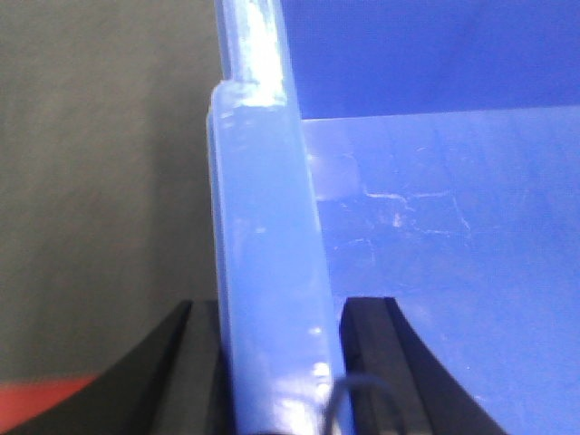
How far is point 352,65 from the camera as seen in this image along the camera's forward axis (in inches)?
10.50

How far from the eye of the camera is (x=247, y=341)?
0.295ft

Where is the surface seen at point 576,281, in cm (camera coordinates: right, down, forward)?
(14.1, 4.0, 21.4)

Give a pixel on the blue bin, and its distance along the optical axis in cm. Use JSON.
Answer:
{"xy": [264, 235], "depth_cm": 10.2}

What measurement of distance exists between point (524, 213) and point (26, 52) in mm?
614

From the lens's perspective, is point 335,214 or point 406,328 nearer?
point 406,328

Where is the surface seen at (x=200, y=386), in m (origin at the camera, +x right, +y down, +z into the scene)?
(-0.014, 0.034, 0.081)

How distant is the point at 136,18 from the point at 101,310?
414mm

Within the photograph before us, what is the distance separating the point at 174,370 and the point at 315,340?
0.028m

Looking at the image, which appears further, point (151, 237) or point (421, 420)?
point (151, 237)

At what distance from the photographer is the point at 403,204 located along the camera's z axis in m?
0.294

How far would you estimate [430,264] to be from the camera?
11.05 inches

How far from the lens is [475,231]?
0.290m

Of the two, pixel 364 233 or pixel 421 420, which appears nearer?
pixel 421 420

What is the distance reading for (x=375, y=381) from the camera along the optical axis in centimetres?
8.1

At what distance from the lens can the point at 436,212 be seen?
295 mm

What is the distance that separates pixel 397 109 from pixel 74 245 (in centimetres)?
35.2

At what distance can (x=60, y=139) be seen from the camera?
53.4 cm
